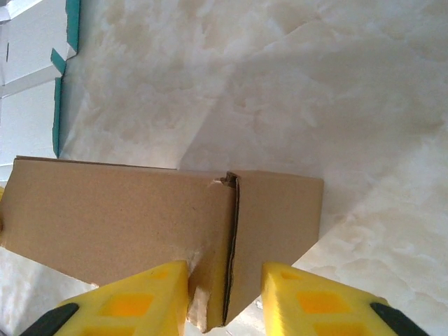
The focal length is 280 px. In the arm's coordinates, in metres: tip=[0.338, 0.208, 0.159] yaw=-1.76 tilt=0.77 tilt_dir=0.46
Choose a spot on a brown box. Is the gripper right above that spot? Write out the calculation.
Brown box: at (100, 223)
Spot straight below the gripper: (225, 275)
Gap right in the picture ≈ -0.061 m
Gap up in the picture ≈ 0.016 m
Picture right, in the arm's axes = (cos(yaw), sin(yaw)) = (cos(-1.76), sin(-1.76)) = (-0.188, -0.982)
Picture up, in the arm's axes = (-sin(yaw), cos(yaw)) = (0.982, -0.188)
Move = gap right · picture right + gap up · picture up = -0.061 · (-0.188, -0.982) + 0.016 · (0.982, -0.188) = (0.027, 0.057) m
New position = tip + move = (0.338, 0.208) + (0.027, 0.057) = (0.365, 0.265) m
Distance to move = √(0.027² + 0.057²) = 0.063 m
Lined up (within 0.02 m)? 0.063 ≥ 0.02, so no
